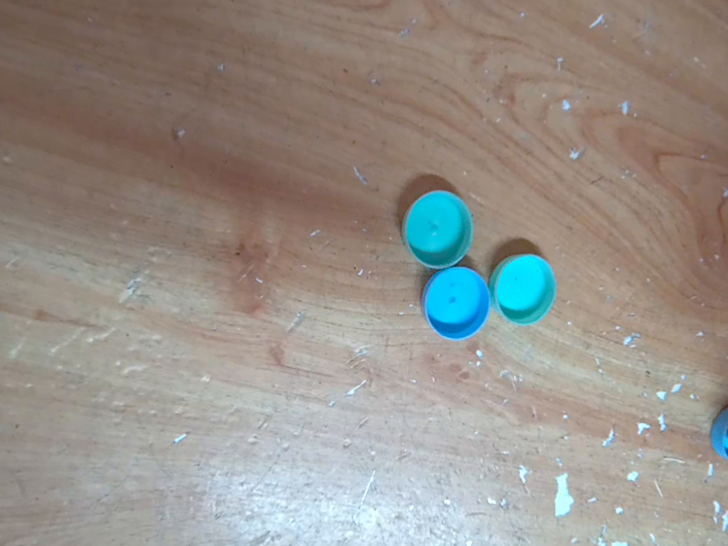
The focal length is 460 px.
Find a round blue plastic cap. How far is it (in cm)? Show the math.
Location: (457, 290)
Edges: (423, 303), (488, 303)
Size in the image = 488 - 423 = 65 px
Actual size ≈ 2.7 cm
Distance from the camera = focal length · actual size / size in the image = 460 · 2.7 / 65 = 19.1 cm
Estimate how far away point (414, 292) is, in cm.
18.1
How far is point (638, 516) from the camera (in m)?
0.226
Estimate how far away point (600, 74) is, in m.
0.184
